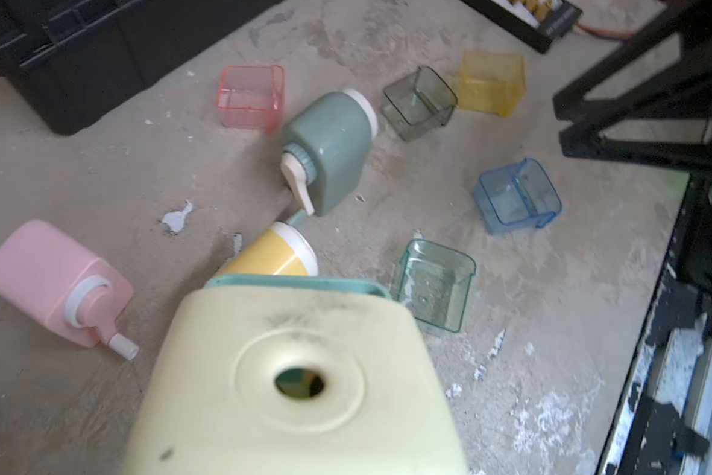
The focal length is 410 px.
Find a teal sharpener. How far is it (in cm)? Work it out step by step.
Position in the image: (297, 425)
Endpoints: (128, 447), (462, 447)
Span in pixels = 462 - 128 = 334 px
Actual span ~ 5.0 cm
Distance from the camera = focal length * actual span / span in pixels = 410 * 5.0 / 334 = 6.1 cm
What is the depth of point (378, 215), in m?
0.373
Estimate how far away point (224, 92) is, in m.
0.424
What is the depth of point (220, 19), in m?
0.431
